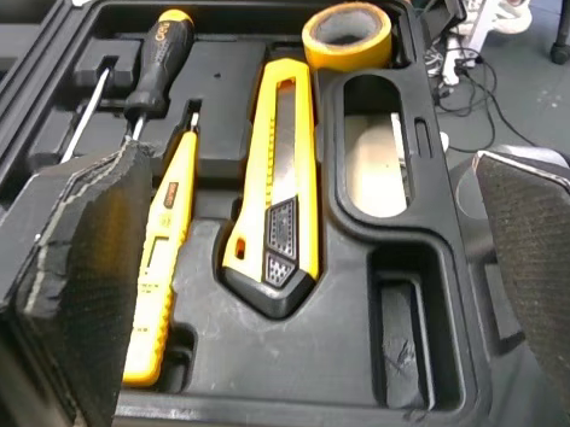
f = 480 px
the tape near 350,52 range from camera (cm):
22.9
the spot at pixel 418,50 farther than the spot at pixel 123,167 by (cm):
15.2
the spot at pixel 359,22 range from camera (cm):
24.5
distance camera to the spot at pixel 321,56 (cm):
23.3
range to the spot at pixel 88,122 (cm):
21.9
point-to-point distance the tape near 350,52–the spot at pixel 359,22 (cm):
2.8
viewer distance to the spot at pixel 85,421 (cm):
6.9
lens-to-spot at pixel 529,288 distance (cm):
8.4
